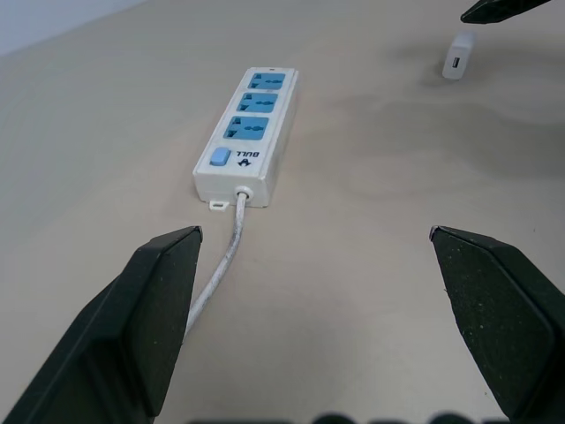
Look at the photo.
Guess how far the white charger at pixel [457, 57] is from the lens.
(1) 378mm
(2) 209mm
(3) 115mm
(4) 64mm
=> (1) 378mm
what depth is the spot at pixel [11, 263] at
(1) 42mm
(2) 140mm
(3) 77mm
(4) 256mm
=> (4) 256mm
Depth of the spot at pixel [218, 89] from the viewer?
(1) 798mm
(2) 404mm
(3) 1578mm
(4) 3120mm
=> (2) 404mm
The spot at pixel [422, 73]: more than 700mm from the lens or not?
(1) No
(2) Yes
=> (1) No
